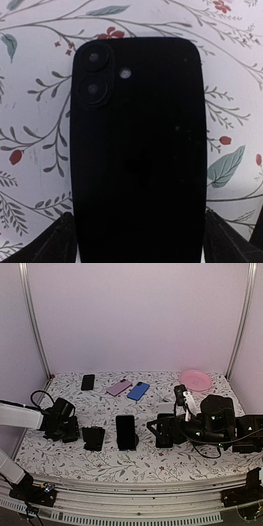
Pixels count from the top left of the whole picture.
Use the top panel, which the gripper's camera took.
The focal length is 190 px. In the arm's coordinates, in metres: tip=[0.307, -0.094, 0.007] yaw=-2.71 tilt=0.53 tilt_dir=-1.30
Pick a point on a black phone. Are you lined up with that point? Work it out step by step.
Black phone: pixel (138, 159)
Where the gripper would land: (139, 223)
Gap right in the picture ≈ -0.001 m
Gap up in the picture ≈ 0.037 m
Picture right, in the arm's axes = (cos(yaw), sin(yaw)) = (cos(-2.71), sin(-2.71)) = (-0.908, -0.418)
Picture up, in the arm's axes = (-sin(yaw), cos(yaw)) = (0.418, -0.908)
Move = gap right × picture right + gap up × picture up = -0.001 × (-0.908, -0.418) + 0.037 × (0.418, -0.908) = (0.016, -0.033) m
Goal = tip + move = (0.307, -0.094) + (0.016, -0.033) = (0.323, -0.127) m
Length of the move = √(0.016² + (-0.033)²) = 0.037 m
Lined up (within 0.02 m)? 0.037 ≥ 0.02, so no
